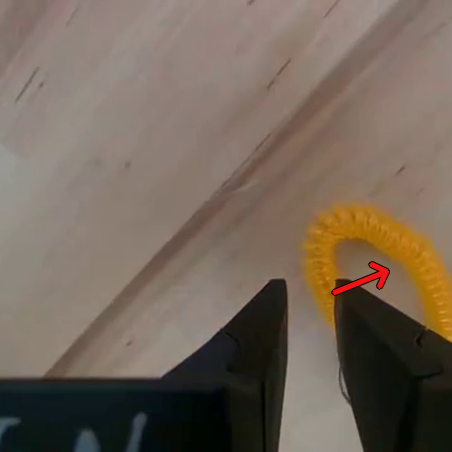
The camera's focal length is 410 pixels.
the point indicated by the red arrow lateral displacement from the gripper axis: right 0.023 m
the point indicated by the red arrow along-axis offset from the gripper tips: 0.014 m
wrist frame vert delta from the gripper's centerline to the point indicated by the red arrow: up 0.002 m
